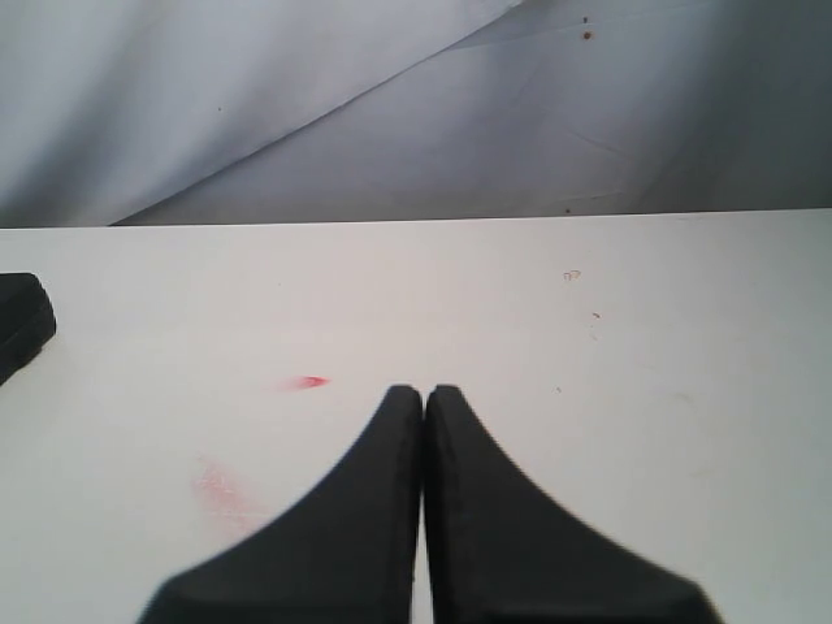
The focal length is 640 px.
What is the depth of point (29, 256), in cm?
69.8
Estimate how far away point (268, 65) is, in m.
0.925
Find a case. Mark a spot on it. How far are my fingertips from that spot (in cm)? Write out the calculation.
Where the fingertips would meet: at (422, 466), depth ≈ 12.0 cm
Case: at (20, 320), depth ≈ 47.9 cm
Ahead = object depth - fingertip depth = 47.9 - 12.0 = 35.9 cm
Right of the fingertips ≈ -29.3 cm
Down from the fingertips ≈ -0.9 cm
Total distance = √(ahead² + right² + down²) = √(35.9² + (-29.3)² + (-0.9)²) = 46.3 cm
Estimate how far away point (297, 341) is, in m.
0.507
